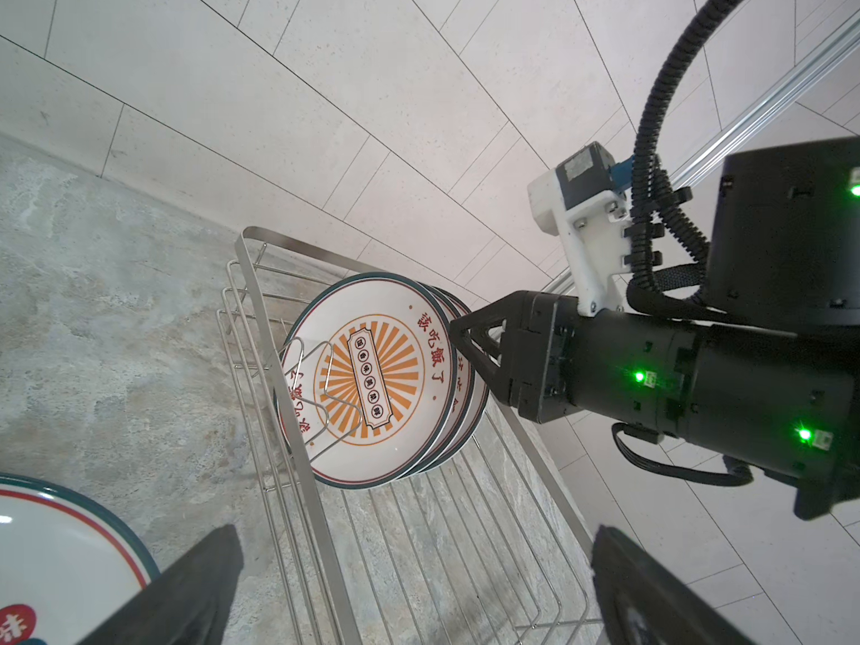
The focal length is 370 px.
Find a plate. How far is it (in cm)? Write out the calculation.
Position in the image: (371, 382)
Edges: (348, 278), (398, 476)
Size in the image = sqrt((398 - 348)^2 + (476 - 278)^2) = 204 px
True size ≈ 17.7 cm
Depth = focal length * true size / size in the image = 370 * 17.7 / 204 = 32.1 cm
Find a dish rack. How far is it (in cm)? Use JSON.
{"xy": [449, 555], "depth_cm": 40.6}
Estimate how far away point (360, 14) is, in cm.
39.8
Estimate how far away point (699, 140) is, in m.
0.69
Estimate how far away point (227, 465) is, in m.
0.30
